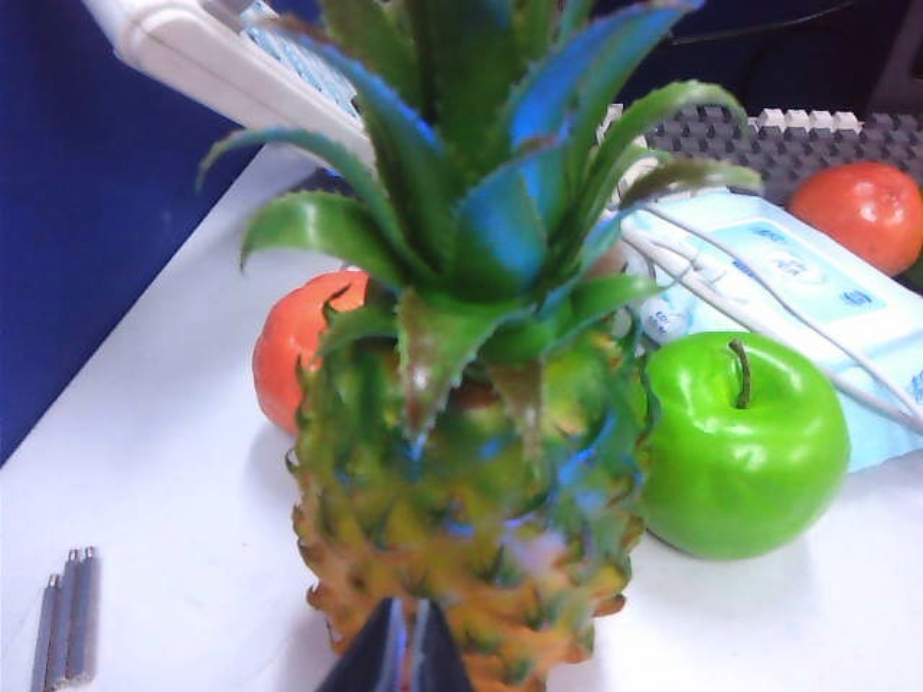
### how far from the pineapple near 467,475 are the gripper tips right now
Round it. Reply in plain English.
About 4 cm.

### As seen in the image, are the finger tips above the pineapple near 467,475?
No.

